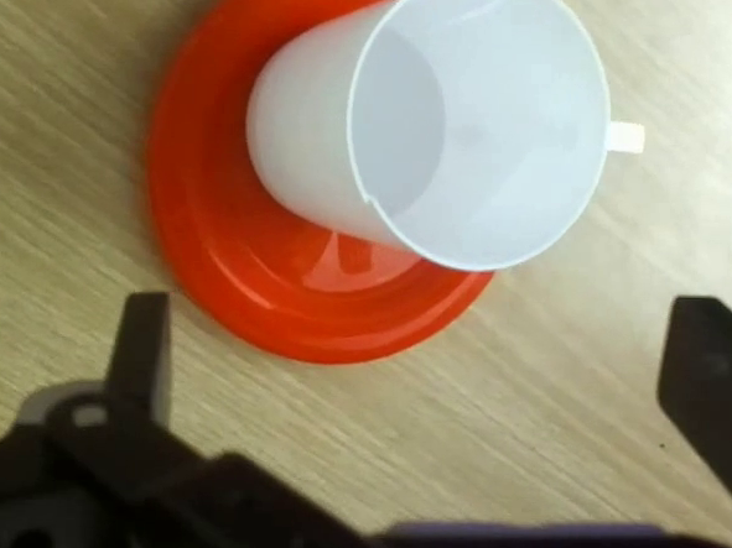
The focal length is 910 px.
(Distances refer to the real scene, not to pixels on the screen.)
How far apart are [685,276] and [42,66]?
25.6cm

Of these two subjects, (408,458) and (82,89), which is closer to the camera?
(82,89)

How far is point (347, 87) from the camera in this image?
0.205 metres

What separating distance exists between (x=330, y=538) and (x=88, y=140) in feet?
0.667

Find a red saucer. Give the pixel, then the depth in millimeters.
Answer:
[237, 229], 283 millimeters

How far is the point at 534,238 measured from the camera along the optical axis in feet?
0.780

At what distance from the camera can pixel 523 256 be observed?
23.2 centimetres

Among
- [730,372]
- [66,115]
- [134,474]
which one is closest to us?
[134,474]

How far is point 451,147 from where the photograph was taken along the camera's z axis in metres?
0.290

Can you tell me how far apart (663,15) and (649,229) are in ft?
0.265

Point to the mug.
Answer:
[432, 118]

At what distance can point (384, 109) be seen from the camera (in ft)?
0.950

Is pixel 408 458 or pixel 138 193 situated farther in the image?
pixel 408 458

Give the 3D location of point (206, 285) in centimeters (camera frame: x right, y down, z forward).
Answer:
(-5.0, 0.3, 27.9)

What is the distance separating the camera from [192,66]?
0.266 meters

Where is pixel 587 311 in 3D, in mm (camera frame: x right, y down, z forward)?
(82, 13, 356)

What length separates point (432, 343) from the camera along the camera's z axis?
0.329m

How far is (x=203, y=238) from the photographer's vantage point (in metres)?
0.275

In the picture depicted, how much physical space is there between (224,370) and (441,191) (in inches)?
3.56
